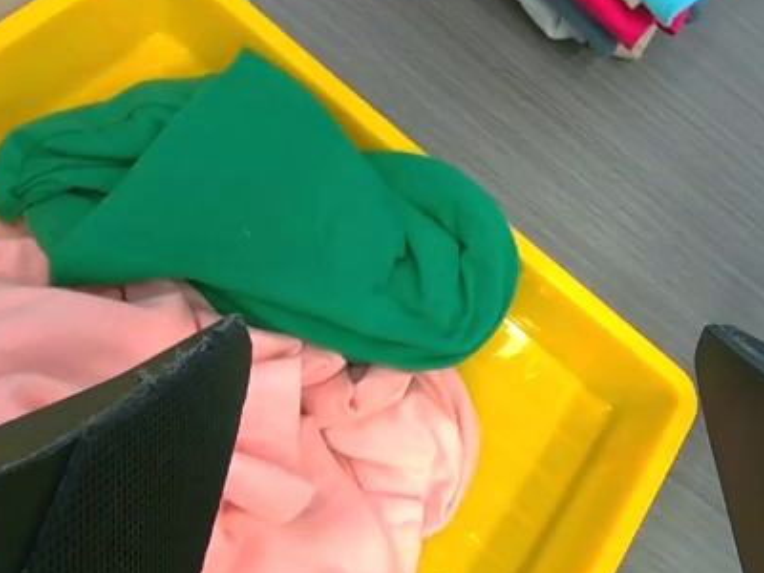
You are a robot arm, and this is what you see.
Question: For a grab at the centre of this view, which way would the grab be too far relative to the yellow tray at [648, 390], right or left?
Answer: Left.

Question: Of the two sideways gaps around the yellow tray at [648, 390], is the gap to the left border the smaller one?
Answer: No.

